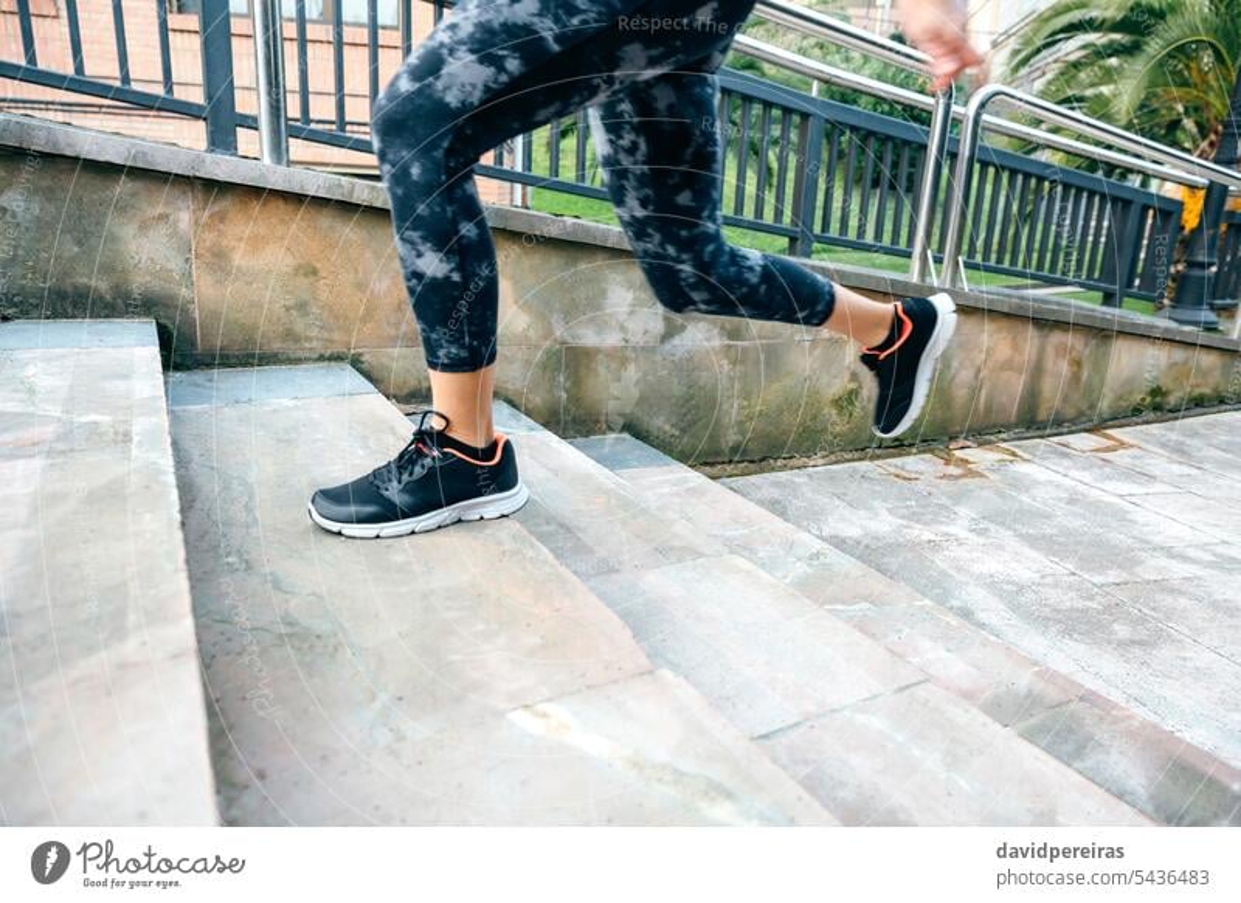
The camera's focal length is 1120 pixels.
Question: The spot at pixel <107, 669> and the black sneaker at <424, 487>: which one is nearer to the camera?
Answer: spot at pixel <107, 669>

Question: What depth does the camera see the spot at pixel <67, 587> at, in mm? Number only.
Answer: 995

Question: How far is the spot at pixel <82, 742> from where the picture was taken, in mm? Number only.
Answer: 840

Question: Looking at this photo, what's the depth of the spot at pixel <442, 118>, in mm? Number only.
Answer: 1181

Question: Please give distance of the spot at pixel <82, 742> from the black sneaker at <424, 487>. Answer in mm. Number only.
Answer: 564

